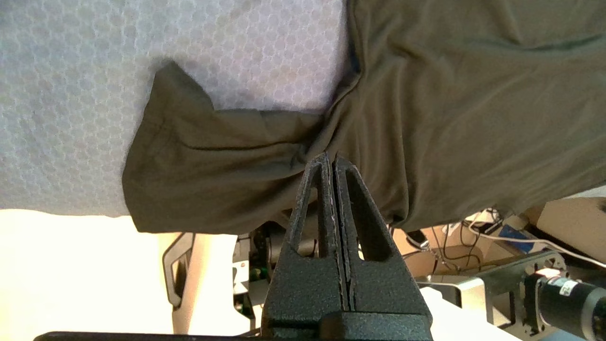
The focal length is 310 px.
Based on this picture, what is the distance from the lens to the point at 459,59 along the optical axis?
0.792ft

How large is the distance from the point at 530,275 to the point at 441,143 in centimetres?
39.6

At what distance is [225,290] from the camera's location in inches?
26.80

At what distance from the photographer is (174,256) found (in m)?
0.673

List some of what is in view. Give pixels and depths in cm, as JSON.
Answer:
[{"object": "garment", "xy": [449, 119], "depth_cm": 26.5}]

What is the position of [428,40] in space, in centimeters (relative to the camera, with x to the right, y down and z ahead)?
(9.2, -9.9, 22.4)

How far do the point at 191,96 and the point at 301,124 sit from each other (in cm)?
7.9

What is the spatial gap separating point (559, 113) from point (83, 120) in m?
0.429

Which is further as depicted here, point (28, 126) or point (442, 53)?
point (442, 53)

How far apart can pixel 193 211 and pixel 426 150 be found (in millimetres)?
205

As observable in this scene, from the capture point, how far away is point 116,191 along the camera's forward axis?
0.721 ft

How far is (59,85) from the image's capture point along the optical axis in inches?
6.53

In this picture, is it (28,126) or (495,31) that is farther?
(495,31)

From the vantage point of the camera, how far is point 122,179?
0.208 meters

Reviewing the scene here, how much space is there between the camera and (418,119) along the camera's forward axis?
0.845 feet

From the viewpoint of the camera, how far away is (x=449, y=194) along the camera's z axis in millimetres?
328

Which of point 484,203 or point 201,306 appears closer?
point 484,203

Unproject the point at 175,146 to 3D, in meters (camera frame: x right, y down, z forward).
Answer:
(-0.077, -0.018, 0.187)
